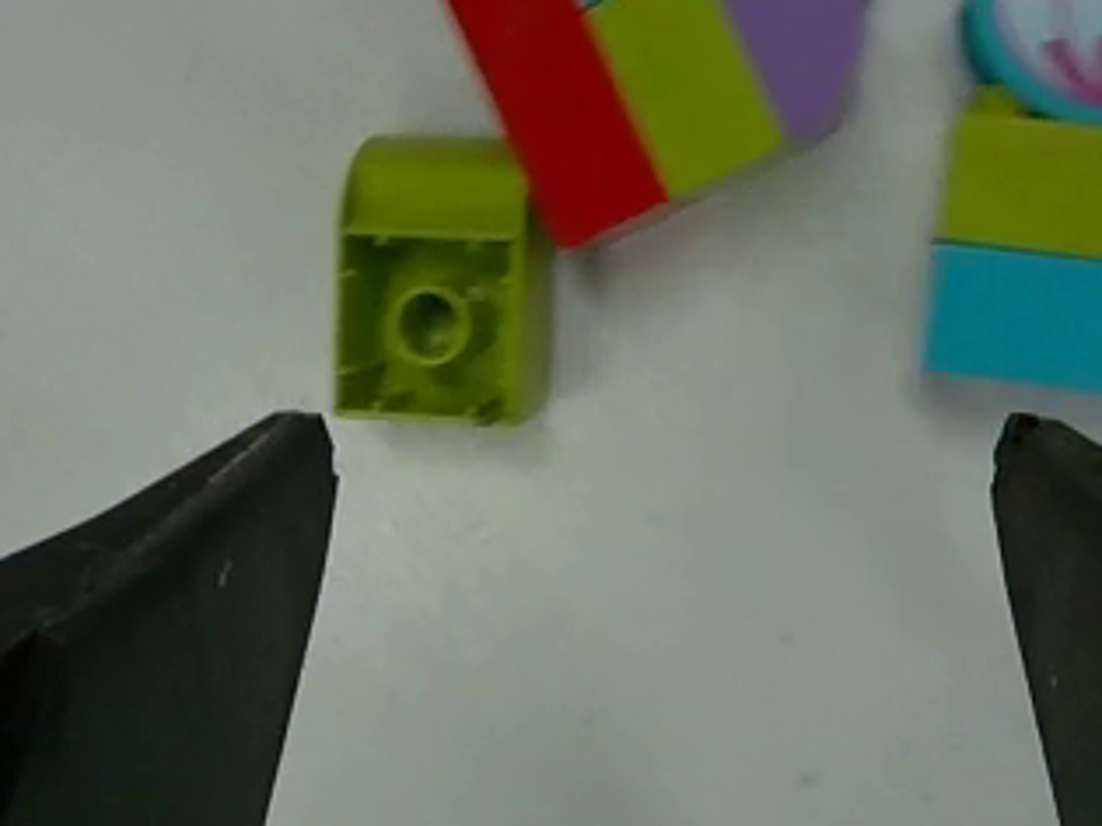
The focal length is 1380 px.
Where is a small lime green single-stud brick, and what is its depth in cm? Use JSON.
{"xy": [446, 257], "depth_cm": 22.5}
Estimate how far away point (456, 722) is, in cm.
24.4
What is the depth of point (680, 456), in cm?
23.7
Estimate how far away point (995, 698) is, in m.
0.229
